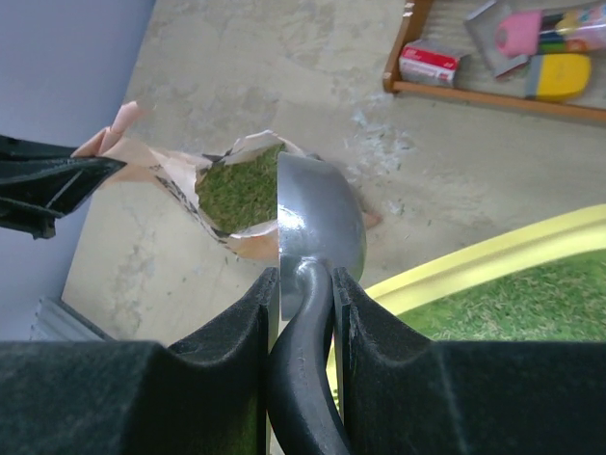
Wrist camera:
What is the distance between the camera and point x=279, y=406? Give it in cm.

Approximately 8.5cm

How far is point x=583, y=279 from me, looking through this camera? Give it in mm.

Approximately 353mm

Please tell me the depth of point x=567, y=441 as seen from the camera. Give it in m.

Approximately 0.029m

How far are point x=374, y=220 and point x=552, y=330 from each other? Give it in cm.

Approximately 21.7cm

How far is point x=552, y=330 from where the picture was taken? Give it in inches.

Approximately 13.9in

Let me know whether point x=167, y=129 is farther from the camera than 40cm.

Yep

